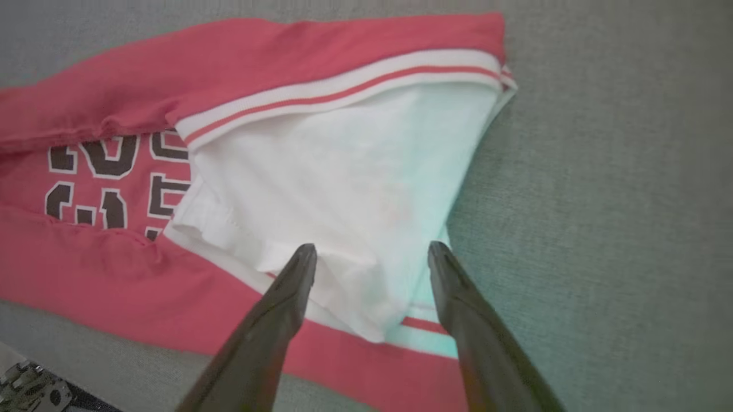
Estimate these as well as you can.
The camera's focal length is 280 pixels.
Q: Depth reading at the white sleeve at (x=343, y=189)? Report lengths in cm.
A: 13 cm.
Q: Ranking the spot at pixel (x=463, y=302) and the spot at pixel (x=188, y=349) by distance from the camera, which comes out farther?
A: The spot at pixel (x=188, y=349).
Q: From this vantage point, how far off is the spot at pixel (x=367, y=62)? Report lengths in cm.
A: 13 cm.
Q: What's the 3D distance the white sleeve at (x=343, y=189) to the spot at pixel (x=441, y=229)? Report lengths in cm.
A: 5 cm.
